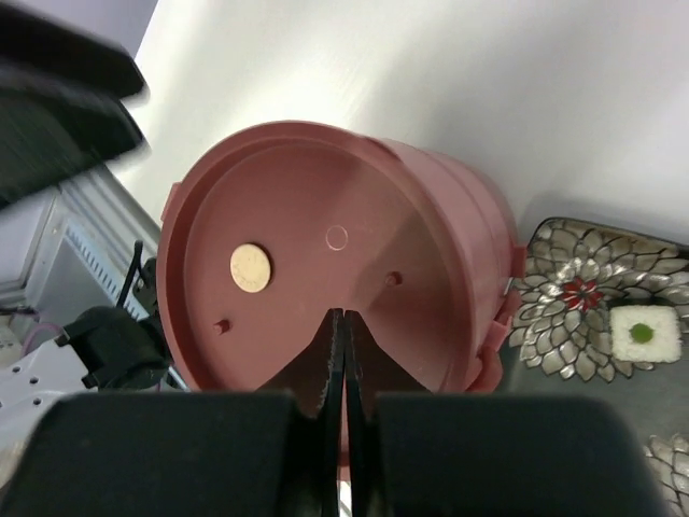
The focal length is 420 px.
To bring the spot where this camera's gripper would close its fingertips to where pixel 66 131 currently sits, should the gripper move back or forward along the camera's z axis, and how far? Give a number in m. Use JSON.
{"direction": "back", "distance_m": 0.059}

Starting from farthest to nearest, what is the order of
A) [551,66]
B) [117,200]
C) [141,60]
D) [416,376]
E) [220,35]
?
[117,200] → [141,60] → [220,35] → [551,66] → [416,376]

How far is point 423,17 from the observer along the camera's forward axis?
34.5 cm

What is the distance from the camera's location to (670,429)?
309 millimetres

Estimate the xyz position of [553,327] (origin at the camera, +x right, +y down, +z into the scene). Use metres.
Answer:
(0.163, 0.052, 0.333)

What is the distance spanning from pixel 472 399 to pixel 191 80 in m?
0.511

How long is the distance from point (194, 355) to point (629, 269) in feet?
0.971

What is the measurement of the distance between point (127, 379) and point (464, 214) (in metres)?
0.370

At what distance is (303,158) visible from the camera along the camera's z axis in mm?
159

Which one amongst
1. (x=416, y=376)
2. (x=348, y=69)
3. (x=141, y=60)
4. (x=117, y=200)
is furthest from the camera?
(x=117, y=200)

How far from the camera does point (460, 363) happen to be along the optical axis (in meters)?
0.145

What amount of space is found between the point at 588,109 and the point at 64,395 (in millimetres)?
480

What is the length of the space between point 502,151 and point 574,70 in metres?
0.074

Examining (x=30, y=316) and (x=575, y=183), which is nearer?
(x=575, y=183)

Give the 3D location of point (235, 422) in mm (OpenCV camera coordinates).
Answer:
(-9, 13, 33)

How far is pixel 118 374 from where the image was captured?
1.268 feet

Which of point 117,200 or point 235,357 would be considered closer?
point 235,357

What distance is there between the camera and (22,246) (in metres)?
0.637

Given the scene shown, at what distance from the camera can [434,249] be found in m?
0.143

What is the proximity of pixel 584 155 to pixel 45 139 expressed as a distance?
1.091 feet

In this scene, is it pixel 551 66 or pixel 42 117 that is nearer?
pixel 42 117

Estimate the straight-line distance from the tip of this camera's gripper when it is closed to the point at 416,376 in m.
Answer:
0.037

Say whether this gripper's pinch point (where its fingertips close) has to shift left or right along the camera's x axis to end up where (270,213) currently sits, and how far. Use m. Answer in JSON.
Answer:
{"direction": "left", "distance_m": 0.030}

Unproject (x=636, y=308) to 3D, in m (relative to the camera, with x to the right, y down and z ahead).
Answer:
(0.199, 0.031, 0.288)

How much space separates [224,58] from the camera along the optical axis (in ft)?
1.433

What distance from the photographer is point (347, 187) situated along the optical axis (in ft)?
0.505

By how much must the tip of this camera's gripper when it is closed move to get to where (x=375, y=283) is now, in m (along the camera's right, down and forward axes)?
(0.012, -0.012, 0.009)
